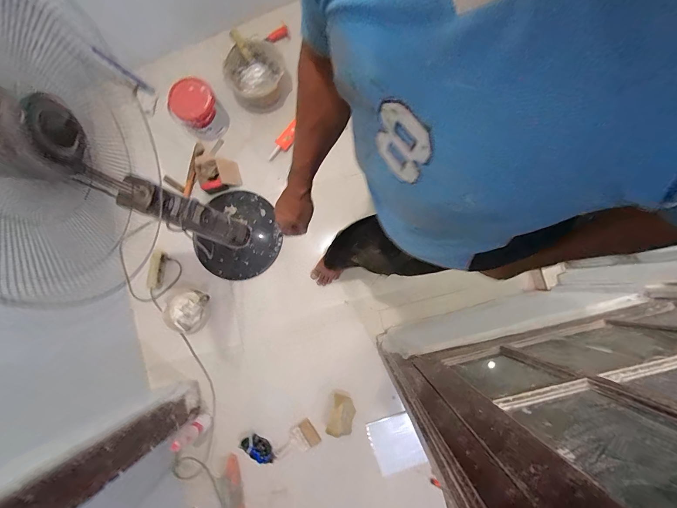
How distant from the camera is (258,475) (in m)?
1.26

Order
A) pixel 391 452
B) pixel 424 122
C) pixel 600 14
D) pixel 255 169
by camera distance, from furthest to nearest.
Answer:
1. pixel 255 169
2. pixel 391 452
3. pixel 424 122
4. pixel 600 14

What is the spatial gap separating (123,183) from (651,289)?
4.382 feet

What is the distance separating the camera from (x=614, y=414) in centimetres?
39.2

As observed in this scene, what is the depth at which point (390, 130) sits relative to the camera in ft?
0.91

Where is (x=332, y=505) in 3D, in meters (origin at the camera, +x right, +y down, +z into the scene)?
(-0.025, 0.996, 1.239)

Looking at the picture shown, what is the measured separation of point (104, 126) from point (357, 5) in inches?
24.18

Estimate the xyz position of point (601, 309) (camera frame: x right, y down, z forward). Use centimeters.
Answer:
(71.6, 15.1, 85.0)

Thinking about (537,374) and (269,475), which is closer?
(537,374)

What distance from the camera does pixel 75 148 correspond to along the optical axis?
0.48m

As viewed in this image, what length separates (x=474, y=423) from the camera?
1.441ft

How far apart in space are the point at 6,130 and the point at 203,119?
936 millimetres

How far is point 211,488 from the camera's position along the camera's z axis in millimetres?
1256

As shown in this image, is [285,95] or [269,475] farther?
[285,95]

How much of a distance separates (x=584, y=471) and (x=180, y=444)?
3.945 feet

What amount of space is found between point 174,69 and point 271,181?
28.18 inches

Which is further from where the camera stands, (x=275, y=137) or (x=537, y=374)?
(x=275, y=137)

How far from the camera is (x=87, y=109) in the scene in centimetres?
56.7

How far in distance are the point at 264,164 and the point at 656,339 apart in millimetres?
1344

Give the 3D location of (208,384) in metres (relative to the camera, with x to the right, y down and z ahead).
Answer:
(-0.547, 0.547, 1.315)

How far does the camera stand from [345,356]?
1.36 meters

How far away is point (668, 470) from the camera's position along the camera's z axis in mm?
286

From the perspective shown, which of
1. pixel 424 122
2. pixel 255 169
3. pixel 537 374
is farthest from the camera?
pixel 255 169
